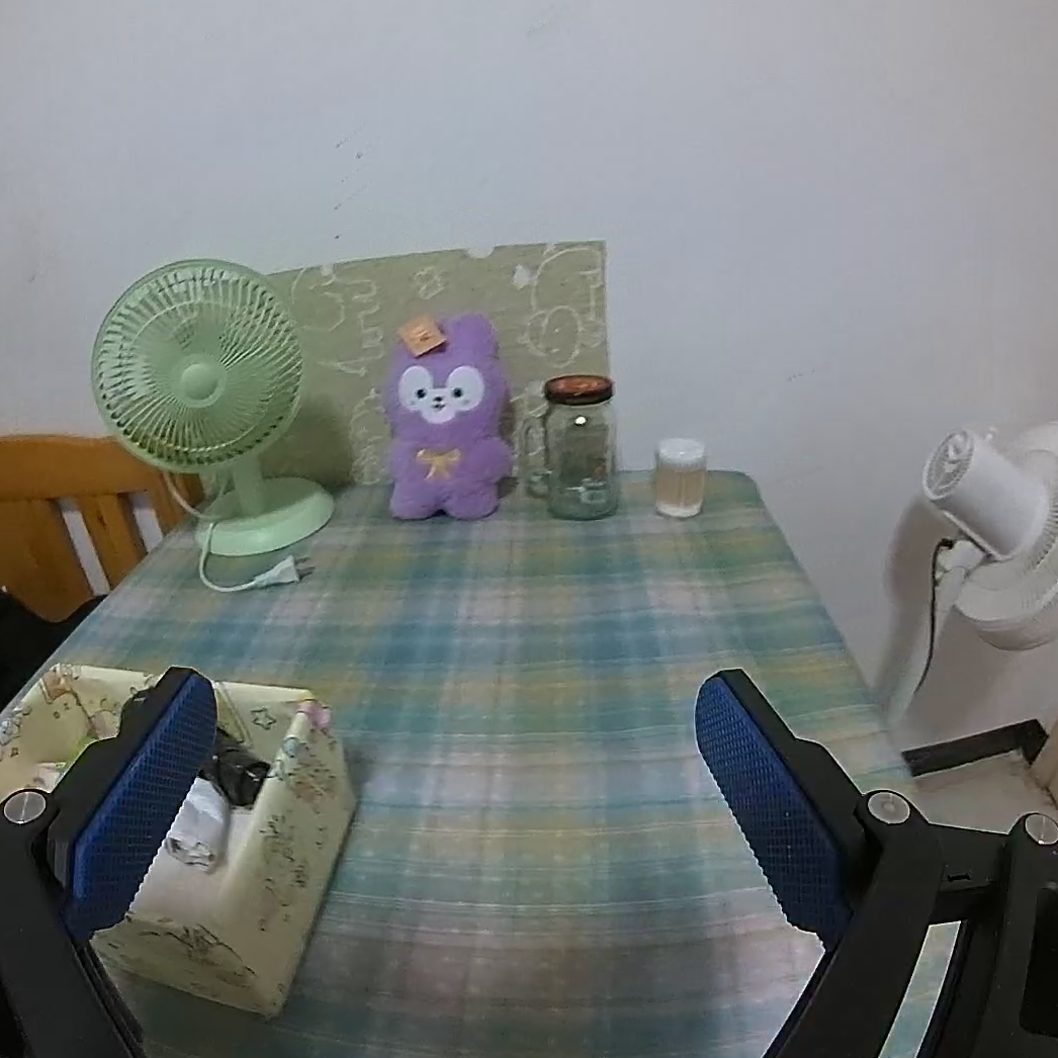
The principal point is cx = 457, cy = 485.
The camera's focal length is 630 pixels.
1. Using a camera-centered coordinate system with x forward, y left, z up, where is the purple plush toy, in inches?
[25.6, 0.3, 4.3]
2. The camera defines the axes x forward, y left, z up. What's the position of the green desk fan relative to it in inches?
[21.0, 9.3, 5.5]
